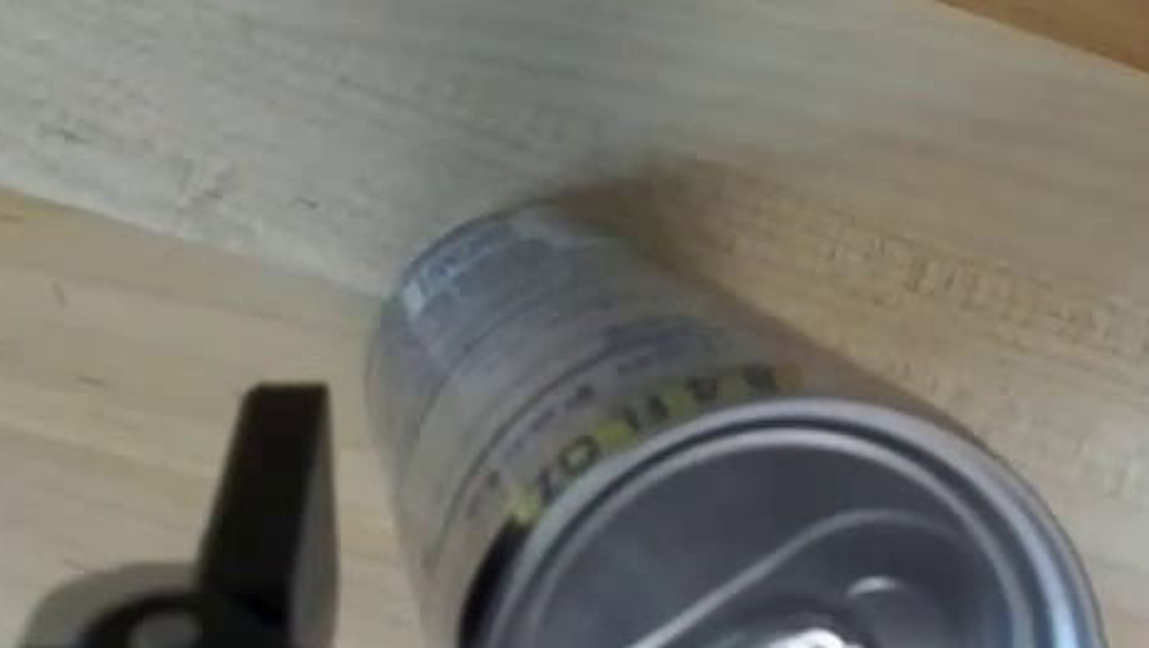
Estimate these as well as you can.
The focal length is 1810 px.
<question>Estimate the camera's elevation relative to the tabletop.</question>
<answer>27.5 cm</answer>
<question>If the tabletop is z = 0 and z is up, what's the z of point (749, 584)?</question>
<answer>12.5 cm</answer>
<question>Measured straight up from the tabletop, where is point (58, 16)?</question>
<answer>0.0 cm</answer>
